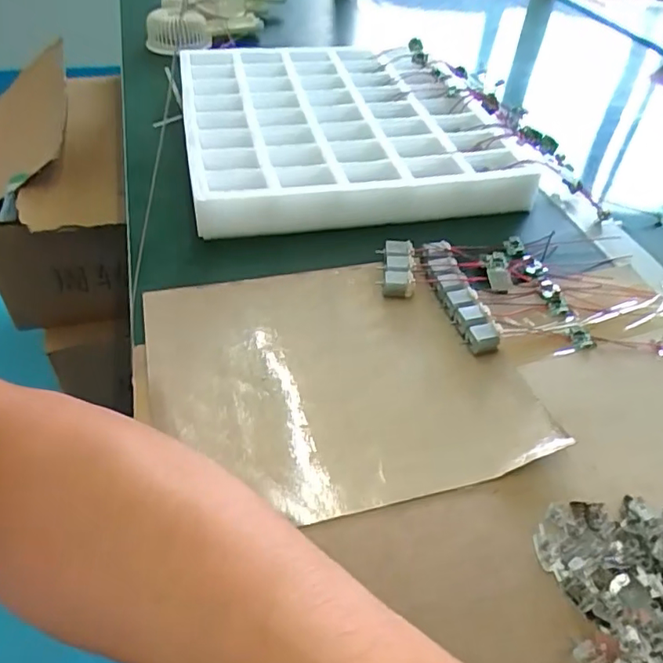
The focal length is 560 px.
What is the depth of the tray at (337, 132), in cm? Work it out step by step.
Opposite edges: (192, 193), (539, 166)
Actual size ≈ 37.2 cm
Size in the image = √((539 - 192)² + (193 - 166)²) = 348 px
Distance = focal length × actual size / size in the image = 560 × 37.2 / 348 = 59.9 cm
